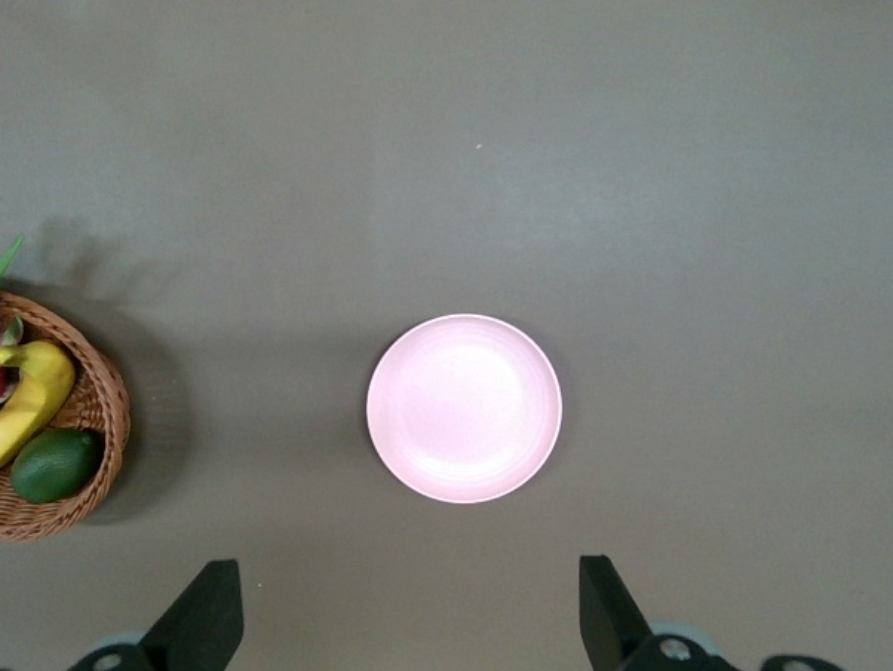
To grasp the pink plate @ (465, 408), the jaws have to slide right.
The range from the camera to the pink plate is 592 millimeters.
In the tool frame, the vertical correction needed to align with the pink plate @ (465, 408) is 42 millimeters down.
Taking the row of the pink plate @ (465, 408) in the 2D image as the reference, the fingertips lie below it.
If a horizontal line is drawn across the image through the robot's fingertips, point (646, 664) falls below it.
